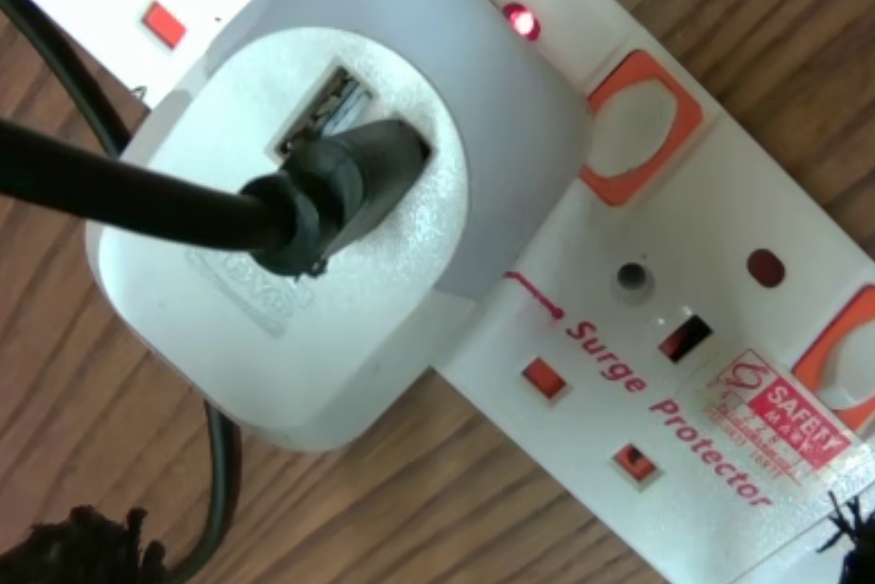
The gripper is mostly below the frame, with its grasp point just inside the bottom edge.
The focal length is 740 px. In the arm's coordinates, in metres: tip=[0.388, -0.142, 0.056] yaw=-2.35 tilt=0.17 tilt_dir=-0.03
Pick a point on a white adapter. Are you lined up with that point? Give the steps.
White adapter: at (369, 39)
Where the gripper would land: (521, 419)
Error right in the image ≈ -0.016 m
Error up in the image ≈ 0.063 m
Image right, in the arm's axes = (cos(yaw), sin(yaw)) = (cos(-2.35), sin(-2.35)) = (-0.703, -0.711)
Image up, in the arm's axes = (-sin(yaw), cos(yaw)) = (0.711, -0.703)
Move = error right · image right + error up · image up = -0.016 · (-0.703, -0.711) + 0.063 · (0.711, -0.703) = (0.056, -0.033) m
Goal = tip + move = (0.388, -0.142) + (0.056, -0.033) = (0.444, -0.175) m
Length of the move = √(0.056² + (-0.033)²) = 0.065 m
Lined up (within 0.02 m)? 0.065 ≥ 0.02, so no
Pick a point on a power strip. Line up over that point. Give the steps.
Power strip: at (706, 361)
Where the gripper would land: (521, 419)
Error right in the image ≈ 0.030 m
Error up in the image ≈ 0.014 m
Image right, in the arm's axes = (cos(yaw), sin(yaw)) = (cos(-2.35), sin(-2.35)) = (-0.703, -0.711)
Image up, in the arm's axes = (-sin(yaw), cos(yaw)) = (0.711, -0.703)
Move = error right · image right + error up · image up = 0.030 · (-0.703, -0.711) + 0.014 · (0.711, -0.703) = (-0.011, -0.031) m
Goal = tip + move = (0.388, -0.142) + (-0.011, -0.031) = (0.377, -0.173) m
Length of the move = √((-0.011)² + (-0.031)²) = 0.033 m
Lined up to begin with (within 0.02 m)? 0.033 ≥ 0.02, so no
